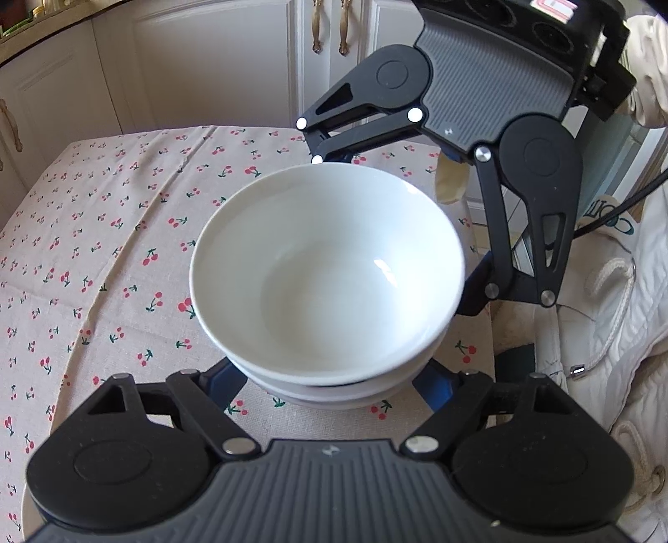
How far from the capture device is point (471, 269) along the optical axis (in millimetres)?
226

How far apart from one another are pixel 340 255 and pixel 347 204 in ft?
0.087

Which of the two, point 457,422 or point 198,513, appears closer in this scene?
point 198,513

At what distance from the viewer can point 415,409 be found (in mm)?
167

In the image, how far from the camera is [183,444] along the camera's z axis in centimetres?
5.7

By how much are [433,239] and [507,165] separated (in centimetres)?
4.9

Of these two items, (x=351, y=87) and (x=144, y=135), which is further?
(x=144, y=135)

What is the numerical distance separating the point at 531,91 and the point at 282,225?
0.453 ft

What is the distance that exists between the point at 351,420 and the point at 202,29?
2.581 ft

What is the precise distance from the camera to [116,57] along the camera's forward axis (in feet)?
1.681

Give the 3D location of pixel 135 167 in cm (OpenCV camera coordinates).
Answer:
(-22.3, -12.9, 28.7)

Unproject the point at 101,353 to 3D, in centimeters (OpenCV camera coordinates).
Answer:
(-16.5, 5.3, 17.4)

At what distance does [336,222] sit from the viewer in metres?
0.154

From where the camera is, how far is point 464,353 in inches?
7.36

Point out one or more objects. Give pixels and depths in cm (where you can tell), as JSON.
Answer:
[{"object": "cherry-print tablecloth", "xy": [105, 234], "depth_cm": 23.8}, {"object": "white coat", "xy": [618, 334]}]

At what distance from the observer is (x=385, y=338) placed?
0.451ft

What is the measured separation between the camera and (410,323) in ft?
0.439

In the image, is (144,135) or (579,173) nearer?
(579,173)
